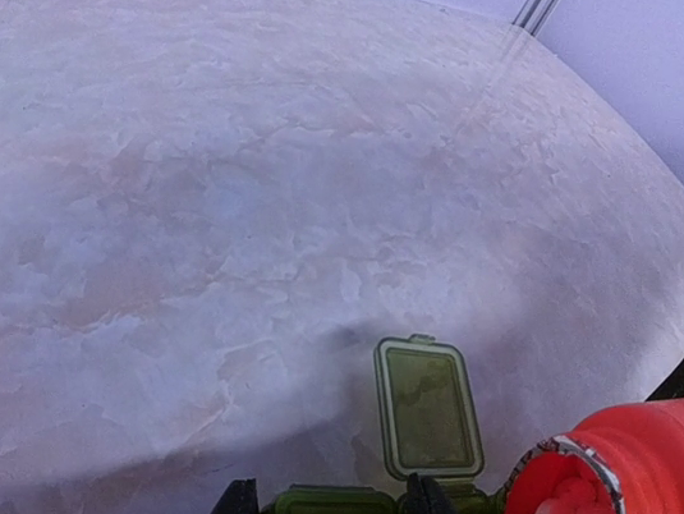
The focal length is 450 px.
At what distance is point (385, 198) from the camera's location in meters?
0.192

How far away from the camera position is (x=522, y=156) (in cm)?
27.2

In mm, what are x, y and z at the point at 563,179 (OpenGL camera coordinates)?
(149, 53, -277)

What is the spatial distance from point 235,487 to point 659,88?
2.221ft

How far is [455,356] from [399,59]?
238 mm

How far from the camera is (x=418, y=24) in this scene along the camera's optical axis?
0.367m

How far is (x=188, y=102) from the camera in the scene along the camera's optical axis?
0.614ft

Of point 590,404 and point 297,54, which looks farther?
point 297,54

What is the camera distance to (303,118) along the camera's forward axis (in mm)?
208

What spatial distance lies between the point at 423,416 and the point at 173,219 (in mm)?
101

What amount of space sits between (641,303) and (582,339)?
0.079 m

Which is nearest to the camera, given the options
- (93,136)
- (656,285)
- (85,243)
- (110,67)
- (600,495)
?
(600,495)

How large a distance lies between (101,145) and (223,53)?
101 millimetres

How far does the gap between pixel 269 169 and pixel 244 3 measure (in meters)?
0.178

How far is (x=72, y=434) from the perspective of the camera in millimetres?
94

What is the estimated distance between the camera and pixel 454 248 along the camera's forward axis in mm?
189

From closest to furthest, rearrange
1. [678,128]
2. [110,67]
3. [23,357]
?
[23,357] → [110,67] → [678,128]

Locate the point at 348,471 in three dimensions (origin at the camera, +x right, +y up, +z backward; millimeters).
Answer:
(2, -59, -115)

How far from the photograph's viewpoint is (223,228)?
15.1 cm

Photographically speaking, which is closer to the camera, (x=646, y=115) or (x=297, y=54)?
(x=297, y=54)

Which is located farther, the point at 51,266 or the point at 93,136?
the point at 93,136

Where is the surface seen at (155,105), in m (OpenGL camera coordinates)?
(-0.081, 0.067, -0.178)

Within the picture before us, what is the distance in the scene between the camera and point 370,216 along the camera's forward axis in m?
0.181
